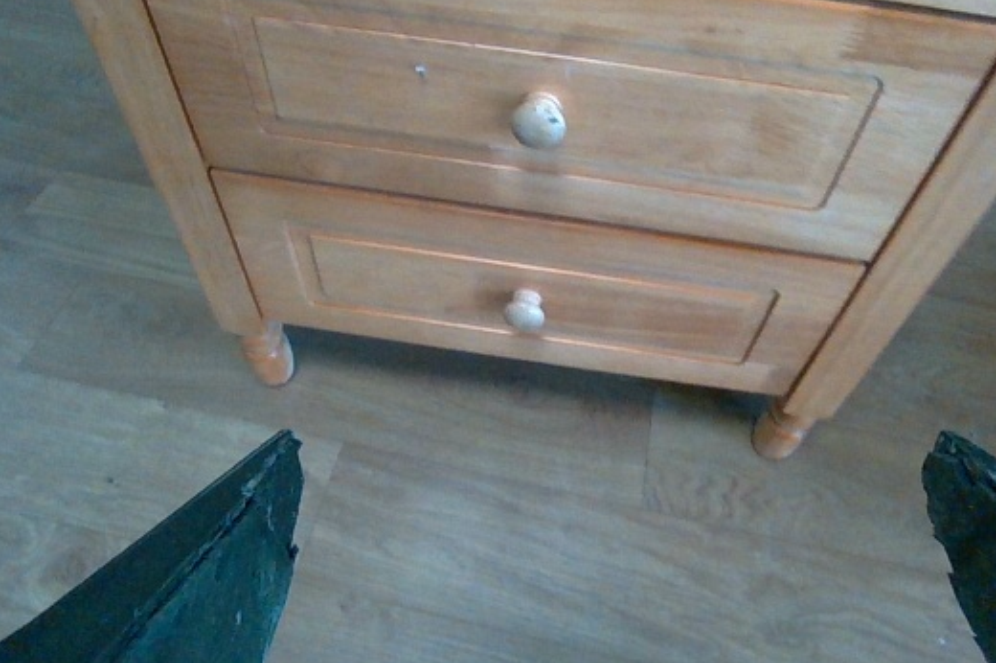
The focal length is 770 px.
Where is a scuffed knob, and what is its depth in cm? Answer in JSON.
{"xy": [539, 121], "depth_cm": 34.4}
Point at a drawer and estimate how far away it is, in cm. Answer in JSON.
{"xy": [397, 269], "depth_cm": 47.3}
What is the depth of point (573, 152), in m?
0.38
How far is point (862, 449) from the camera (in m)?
0.62
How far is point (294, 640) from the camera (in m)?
0.51
